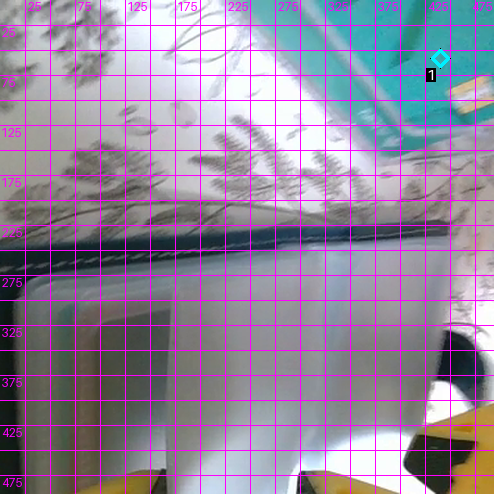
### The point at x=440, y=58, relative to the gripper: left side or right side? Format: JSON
{"estimate": "right"}

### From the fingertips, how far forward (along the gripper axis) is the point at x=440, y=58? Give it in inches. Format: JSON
{"estimate_in": 2.0}

